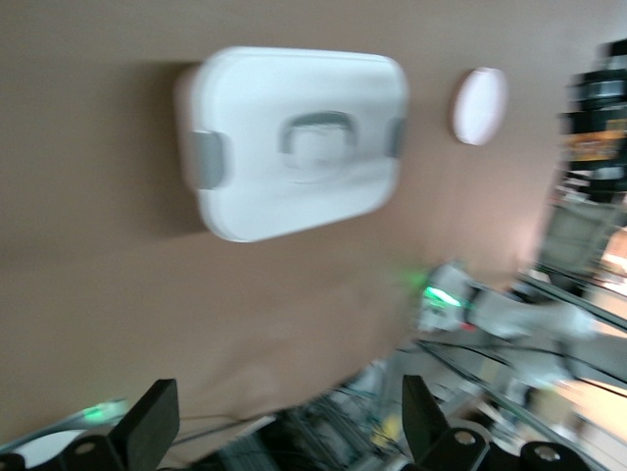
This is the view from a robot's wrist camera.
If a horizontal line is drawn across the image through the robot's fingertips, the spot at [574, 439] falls below it.
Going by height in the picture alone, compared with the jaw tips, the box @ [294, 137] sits higher.
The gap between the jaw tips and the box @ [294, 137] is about 39.1 centimeters.
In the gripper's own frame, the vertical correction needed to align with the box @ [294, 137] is 16.6 centimeters up.
